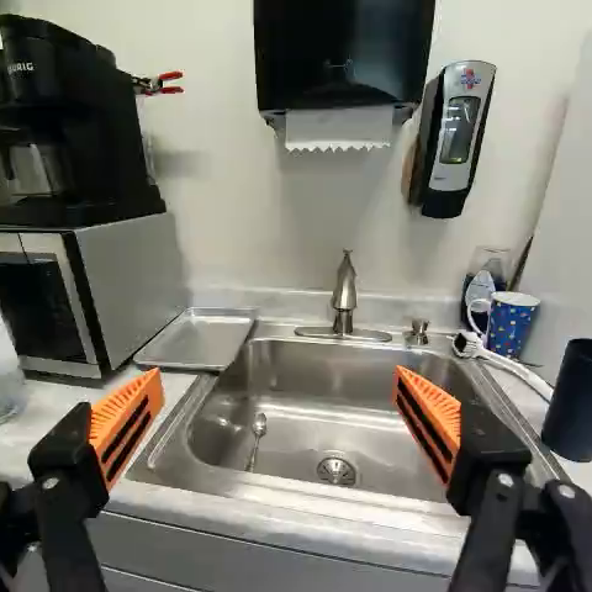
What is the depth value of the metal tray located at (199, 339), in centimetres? 77.3 cm
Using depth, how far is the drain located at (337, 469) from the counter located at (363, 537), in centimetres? 34.1 cm
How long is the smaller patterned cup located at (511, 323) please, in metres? 0.148 m
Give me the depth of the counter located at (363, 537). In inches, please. 13.8 in
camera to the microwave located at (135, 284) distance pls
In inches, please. 26.3 in
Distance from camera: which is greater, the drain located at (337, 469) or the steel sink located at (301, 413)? The steel sink
